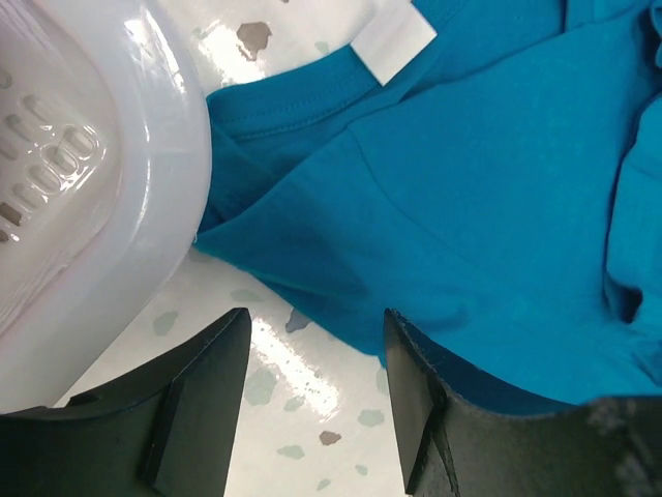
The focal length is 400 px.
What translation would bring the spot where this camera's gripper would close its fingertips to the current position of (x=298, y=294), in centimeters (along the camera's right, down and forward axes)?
(-0.9, -0.6, 2.5)

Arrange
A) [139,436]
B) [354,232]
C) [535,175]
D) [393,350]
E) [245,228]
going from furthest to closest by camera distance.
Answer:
[535,175]
[354,232]
[245,228]
[393,350]
[139,436]

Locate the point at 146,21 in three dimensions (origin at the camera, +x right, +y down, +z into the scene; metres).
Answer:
(-0.054, -0.065, 0.112)

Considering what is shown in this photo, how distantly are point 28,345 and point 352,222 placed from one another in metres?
0.119

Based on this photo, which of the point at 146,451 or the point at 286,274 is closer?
the point at 146,451

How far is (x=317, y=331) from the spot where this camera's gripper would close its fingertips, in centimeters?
4.4

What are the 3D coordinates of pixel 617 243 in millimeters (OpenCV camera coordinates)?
(142, -4, 203)

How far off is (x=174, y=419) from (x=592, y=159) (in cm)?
20.5

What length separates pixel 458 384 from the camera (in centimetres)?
8.1

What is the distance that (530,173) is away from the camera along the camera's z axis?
0.186 metres

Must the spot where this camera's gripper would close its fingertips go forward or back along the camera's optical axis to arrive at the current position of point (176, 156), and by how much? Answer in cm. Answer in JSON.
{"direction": "back", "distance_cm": 2.2}

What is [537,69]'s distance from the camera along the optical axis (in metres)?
0.176

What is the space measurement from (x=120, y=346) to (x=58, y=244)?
52mm

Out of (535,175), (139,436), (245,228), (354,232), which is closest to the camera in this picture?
(139,436)

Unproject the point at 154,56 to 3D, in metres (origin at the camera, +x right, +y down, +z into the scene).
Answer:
(-0.053, -0.057, 0.116)

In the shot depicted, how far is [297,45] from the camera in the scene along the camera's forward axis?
161 mm

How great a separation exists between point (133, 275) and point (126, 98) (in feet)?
0.182

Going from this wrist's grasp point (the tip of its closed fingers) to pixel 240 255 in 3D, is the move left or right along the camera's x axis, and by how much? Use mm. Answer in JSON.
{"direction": "left", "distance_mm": 29}

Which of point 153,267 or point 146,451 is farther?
point 153,267

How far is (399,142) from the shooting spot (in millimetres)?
165

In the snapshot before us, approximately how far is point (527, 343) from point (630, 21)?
157 millimetres

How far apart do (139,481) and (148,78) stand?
0.346 feet

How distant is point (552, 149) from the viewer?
0.609 feet

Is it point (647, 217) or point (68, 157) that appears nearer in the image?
point (68, 157)

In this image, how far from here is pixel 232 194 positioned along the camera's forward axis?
15.6 centimetres

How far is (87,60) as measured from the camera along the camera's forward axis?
129 mm

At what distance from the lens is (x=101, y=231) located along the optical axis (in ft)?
0.424
